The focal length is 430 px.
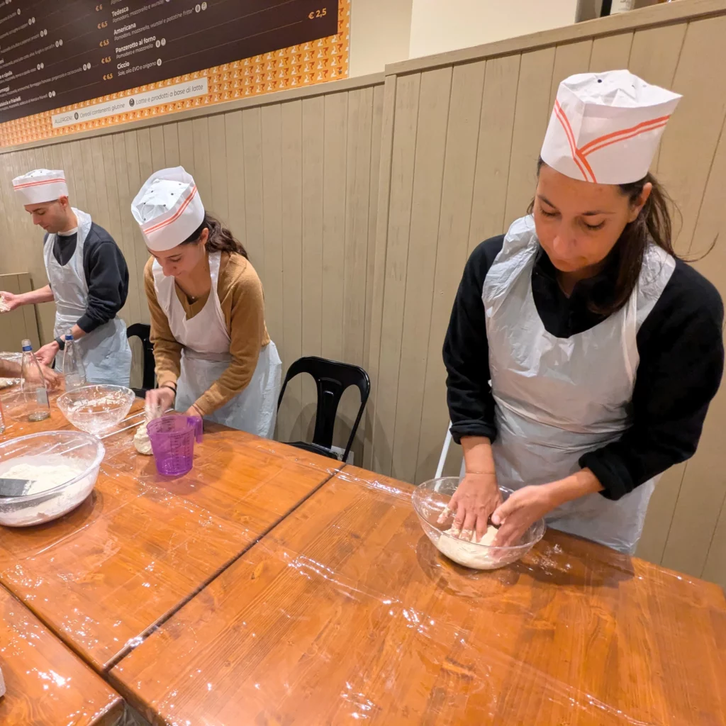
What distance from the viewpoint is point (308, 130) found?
203 centimetres

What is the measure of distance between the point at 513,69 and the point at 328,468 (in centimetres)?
145

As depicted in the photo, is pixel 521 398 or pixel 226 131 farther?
pixel 226 131

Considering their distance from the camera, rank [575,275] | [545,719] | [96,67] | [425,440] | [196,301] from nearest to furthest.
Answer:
[545,719]
[575,275]
[196,301]
[425,440]
[96,67]

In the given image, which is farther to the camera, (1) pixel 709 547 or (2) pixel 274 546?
(1) pixel 709 547

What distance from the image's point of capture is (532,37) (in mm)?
1406

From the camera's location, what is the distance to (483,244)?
1.06 metres

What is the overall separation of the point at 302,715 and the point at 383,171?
178cm

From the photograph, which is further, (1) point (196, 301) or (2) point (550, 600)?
(1) point (196, 301)

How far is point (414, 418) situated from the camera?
2006 mm

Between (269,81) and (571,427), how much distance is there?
2.13 m

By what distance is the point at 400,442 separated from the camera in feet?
6.82

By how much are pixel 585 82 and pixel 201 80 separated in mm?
2311

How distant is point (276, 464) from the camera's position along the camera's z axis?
1.22 metres

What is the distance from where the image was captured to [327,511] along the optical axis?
1.02 m

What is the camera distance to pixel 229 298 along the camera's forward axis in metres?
1.43

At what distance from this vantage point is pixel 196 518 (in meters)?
0.98

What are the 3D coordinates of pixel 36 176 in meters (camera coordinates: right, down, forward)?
(-1.60, -0.91, 2.11)

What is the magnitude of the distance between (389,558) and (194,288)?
110 centimetres

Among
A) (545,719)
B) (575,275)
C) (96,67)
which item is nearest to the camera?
(545,719)

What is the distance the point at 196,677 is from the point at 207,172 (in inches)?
95.5

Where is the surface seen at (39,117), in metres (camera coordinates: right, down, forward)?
(-2.52, -1.92, 3.37)

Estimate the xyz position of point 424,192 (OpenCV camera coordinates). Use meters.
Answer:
(0.25, -0.69, 1.74)
